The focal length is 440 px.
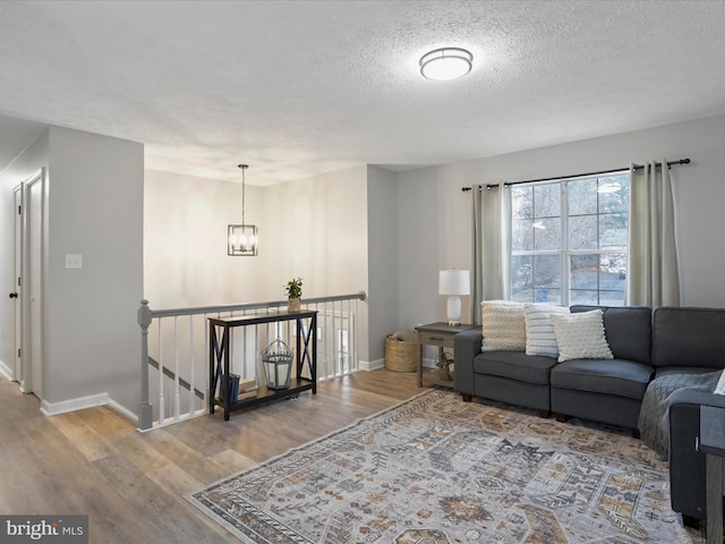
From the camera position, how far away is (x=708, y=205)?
142 inches

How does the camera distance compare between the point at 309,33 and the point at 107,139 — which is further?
the point at 107,139

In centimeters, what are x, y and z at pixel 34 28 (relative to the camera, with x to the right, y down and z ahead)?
(-163, -121, 217)

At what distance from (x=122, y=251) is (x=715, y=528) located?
14.7 feet

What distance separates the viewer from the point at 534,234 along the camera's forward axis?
181 inches

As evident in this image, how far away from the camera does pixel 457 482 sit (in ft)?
8.07

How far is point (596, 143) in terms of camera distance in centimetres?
415

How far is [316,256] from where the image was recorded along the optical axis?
5.76 meters

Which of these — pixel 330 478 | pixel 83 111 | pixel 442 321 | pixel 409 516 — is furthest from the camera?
pixel 442 321

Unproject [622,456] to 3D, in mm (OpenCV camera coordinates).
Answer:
(1653, 1170, 2771)

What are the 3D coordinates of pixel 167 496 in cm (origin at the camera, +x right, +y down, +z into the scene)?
(-103, 119, 230)

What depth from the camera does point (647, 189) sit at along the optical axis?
3777mm

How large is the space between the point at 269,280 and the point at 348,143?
2.95 metres

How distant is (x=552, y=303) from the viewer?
4.46 meters

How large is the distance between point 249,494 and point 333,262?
347 centimetres

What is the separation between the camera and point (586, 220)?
4.28m

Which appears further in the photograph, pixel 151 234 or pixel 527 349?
pixel 151 234

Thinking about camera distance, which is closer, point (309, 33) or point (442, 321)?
point (309, 33)

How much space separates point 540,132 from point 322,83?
7.16 feet

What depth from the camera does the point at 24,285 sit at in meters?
4.30

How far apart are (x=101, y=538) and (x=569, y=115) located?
13.3ft

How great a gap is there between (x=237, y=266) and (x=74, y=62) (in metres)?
3.97

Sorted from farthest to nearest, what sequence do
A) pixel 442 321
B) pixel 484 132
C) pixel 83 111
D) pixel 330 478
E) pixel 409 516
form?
1. pixel 442 321
2. pixel 484 132
3. pixel 83 111
4. pixel 330 478
5. pixel 409 516
